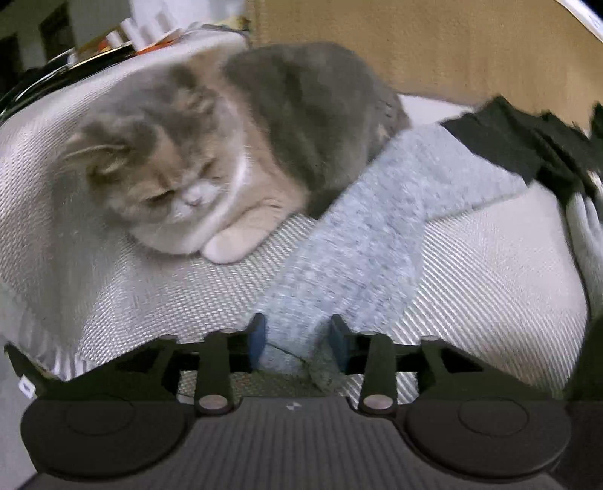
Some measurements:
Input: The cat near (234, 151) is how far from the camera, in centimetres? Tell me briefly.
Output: From where the picture was taken, the cat near (234, 151) is about 19.0 cm away.
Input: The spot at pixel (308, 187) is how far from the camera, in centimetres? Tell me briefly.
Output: From where the picture was taken, the spot at pixel (308, 187) is about 24.5 cm away.
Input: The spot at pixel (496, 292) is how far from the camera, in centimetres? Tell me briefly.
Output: From where the picture was taken, the spot at pixel (496, 292) is about 17.8 cm away.
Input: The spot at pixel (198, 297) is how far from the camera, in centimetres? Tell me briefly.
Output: From where the picture was taken, the spot at pixel (198, 297) is about 21.1 cm away.
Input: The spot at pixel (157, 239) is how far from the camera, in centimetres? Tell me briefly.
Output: From where the picture was taken, the spot at pixel (157, 239) is about 20.1 cm away.
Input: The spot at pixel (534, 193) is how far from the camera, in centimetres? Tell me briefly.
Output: From where the picture was taken, the spot at pixel (534, 193) is about 25.6 cm away.
